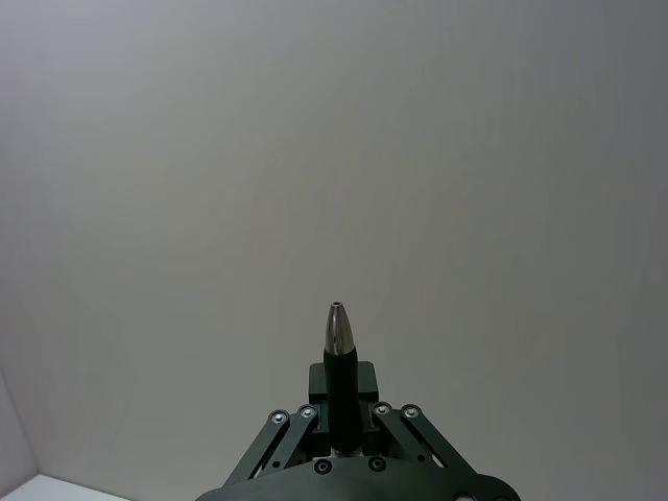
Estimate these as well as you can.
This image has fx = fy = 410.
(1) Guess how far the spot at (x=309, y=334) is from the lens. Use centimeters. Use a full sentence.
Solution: From the viewpoint of this photo, the spot at (x=309, y=334) is 36.5 cm away.
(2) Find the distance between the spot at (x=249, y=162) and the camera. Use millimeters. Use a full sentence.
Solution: The distance between the lens and the spot at (x=249, y=162) is 351 mm.
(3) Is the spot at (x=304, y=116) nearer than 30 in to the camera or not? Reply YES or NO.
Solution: YES
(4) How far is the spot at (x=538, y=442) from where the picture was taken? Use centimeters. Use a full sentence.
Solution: The camera sees the spot at (x=538, y=442) at a depth of 29.5 cm.
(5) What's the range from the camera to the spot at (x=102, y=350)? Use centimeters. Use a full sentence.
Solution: Looking through the camera, the spot at (x=102, y=350) is about 52.2 cm away.
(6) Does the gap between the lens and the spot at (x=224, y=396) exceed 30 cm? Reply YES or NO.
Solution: YES
